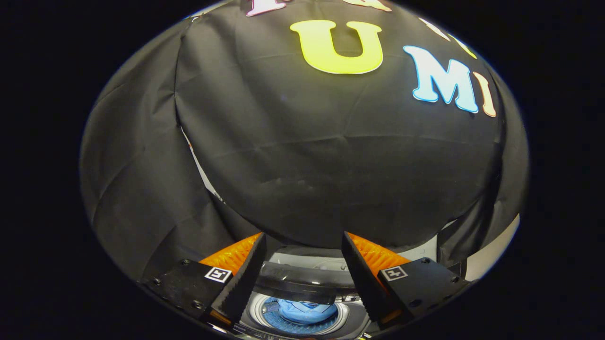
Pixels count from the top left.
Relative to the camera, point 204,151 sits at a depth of 51.0 centimeters.
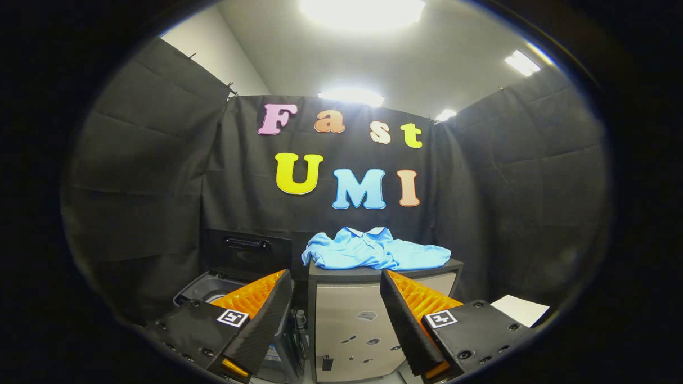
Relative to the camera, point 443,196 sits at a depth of 120.9 centimeters.
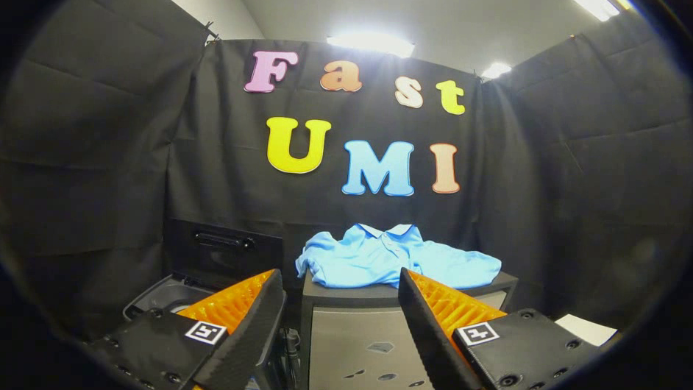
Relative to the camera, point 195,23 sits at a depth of 82.1 centimeters.
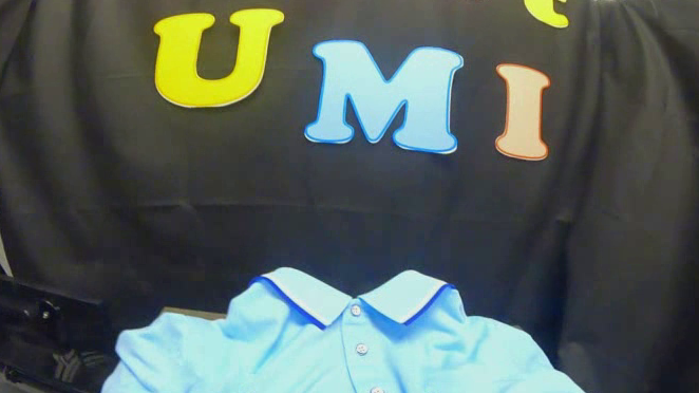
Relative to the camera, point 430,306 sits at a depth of 26.1 centimeters.
